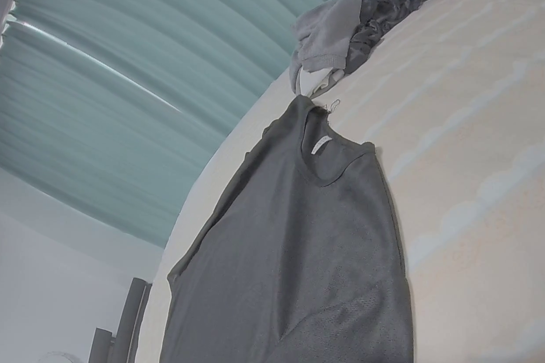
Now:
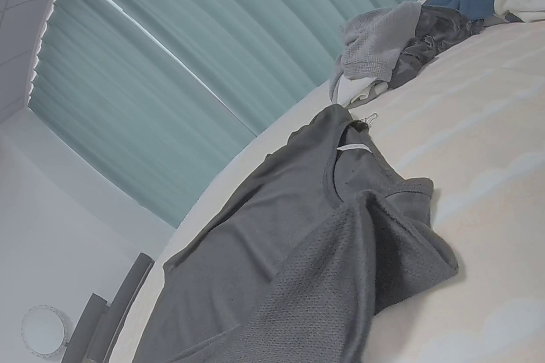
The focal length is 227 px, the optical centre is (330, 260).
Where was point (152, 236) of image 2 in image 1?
[142, 259]
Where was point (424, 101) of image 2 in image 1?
[377, 82]
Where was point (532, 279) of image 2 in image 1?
[465, 193]
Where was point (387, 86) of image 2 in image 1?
[343, 73]
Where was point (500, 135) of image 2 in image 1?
[436, 102]
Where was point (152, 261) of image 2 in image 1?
[147, 283]
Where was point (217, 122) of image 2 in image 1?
[182, 133]
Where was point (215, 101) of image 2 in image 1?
[176, 114]
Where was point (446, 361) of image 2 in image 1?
[420, 256]
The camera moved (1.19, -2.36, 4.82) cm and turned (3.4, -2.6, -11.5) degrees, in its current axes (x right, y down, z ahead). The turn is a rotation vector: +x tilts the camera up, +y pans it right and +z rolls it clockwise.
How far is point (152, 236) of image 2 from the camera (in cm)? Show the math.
Same point in image 1: (142, 259)
Lens distortion: too large to triangulate
Estimated depth ≈ 211.2 cm
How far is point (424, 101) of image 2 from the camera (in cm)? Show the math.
Same point in image 1: (377, 82)
Lens distortion: too large to triangulate
Estimated depth ≈ 21.5 cm
